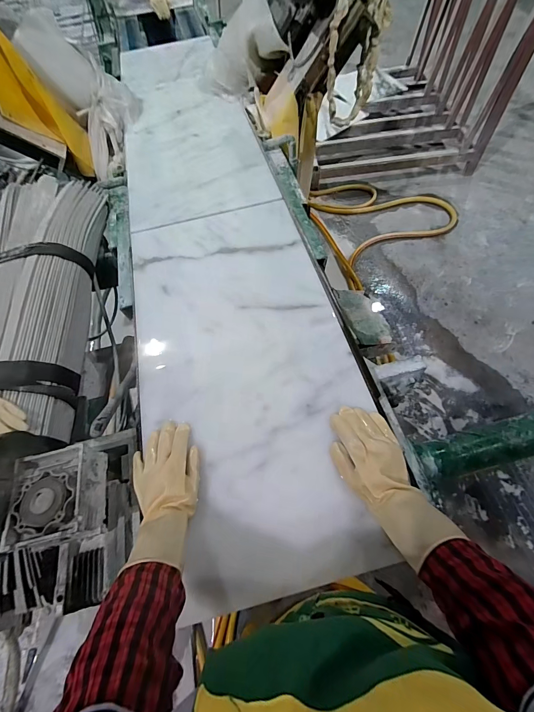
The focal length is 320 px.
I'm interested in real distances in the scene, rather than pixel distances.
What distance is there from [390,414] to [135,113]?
4.592 feet

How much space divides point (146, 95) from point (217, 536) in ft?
5.41

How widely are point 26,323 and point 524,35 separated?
2406 mm

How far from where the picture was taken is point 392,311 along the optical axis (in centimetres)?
163.6

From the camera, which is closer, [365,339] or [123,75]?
[365,339]

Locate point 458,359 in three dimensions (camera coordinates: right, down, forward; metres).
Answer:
(0.891, 0.017, 1.475)

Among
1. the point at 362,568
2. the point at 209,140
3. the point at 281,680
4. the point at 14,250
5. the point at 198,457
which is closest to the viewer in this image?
the point at 281,680

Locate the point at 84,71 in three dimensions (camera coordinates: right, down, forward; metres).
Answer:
(-0.627, -0.977, 1.086)

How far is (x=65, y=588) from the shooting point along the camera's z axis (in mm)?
561

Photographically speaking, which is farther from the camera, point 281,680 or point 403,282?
point 403,282

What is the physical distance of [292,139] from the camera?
45.11 inches

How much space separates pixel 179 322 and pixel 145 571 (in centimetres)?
49.3

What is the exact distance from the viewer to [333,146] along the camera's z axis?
218.5 centimetres

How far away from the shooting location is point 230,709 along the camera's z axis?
0.717 ft

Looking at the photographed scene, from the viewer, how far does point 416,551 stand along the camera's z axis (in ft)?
1.34

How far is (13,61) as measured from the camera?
979 millimetres

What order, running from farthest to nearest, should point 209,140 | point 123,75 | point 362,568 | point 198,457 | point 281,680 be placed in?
point 123,75, point 209,140, point 198,457, point 362,568, point 281,680

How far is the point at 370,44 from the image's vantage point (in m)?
1.09

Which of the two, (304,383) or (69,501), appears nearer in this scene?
(69,501)

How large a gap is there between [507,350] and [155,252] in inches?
61.64

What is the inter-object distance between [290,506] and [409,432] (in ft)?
3.28

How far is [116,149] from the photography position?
1.18 metres

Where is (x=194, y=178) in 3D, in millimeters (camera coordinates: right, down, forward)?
(-230, -565, 1005)
